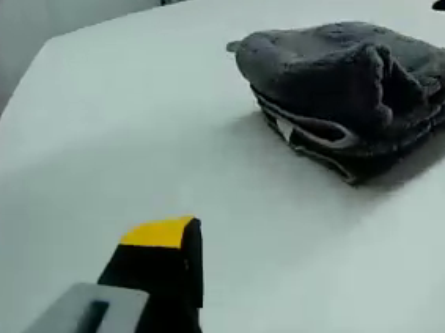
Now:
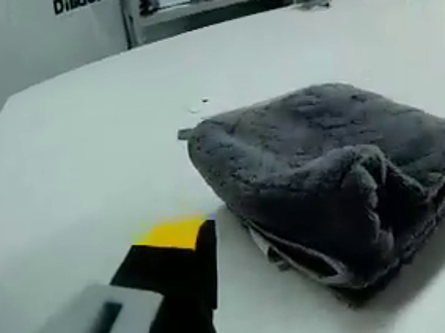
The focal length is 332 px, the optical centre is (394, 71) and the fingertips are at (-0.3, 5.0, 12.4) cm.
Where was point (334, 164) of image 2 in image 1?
[355, 46]
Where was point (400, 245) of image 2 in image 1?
[397, 124]
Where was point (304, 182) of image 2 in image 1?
[330, 59]
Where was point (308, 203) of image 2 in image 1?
[333, 74]
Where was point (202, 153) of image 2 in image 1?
[249, 53]
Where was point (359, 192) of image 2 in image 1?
[370, 66]
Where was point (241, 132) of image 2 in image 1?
[281, 43]
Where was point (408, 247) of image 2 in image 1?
[404, 133]
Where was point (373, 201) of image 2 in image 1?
[380, 75]
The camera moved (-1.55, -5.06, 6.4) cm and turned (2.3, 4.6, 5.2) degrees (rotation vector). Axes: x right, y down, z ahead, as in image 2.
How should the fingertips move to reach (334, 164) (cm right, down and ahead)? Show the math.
In image 1: (355, 46)
Lens distortion: small
Corrected for the turn = (355, 46) rotated by (-2.3, -4.6, -5.2) degrees = (326, 64)
Disparity in y = 64 - 164 = -100 px
Pixels from centre = 64 - 71 = -7 px
Depth = (focal length × move down - pixels from centre × move ahead) / disparity = (332 × (-5.06) - (-7) × 6.4) / (-100) = (-1679.92 - (-44.8)) / (-100) = -1635.12 / (-100) = 16.4 cm
Right of the camera ≈ -3.1 cm
Down from the camera ≈ 4.8 cm
From the fingertips = (right, down, depth) - fingertips = (-3.1, 4.8, 16.4) - (-0.3, 5.0, 12.4) = (-2.8, -0.2, 4.0) cm
Would the fingertips close on that exact spot? no
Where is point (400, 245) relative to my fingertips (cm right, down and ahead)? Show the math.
In image 1: (397, 124)
Lens distortion: too large to triangulate
Depth by eye ≈ 17.5 cm
Right of the camera ≈ 0.3 cm
Down from the camera ≈ 10.2 cm
From the fingertips = (right, down, depth) - fingertips = (0.3, 10.2, 17.5) - (-0.3, 5.0, 12.4) = (0.6, 5.2, 5.1) cm
Would the fingertips close on that exact spot? no
